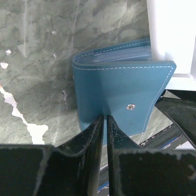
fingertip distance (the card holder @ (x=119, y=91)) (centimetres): 3.2
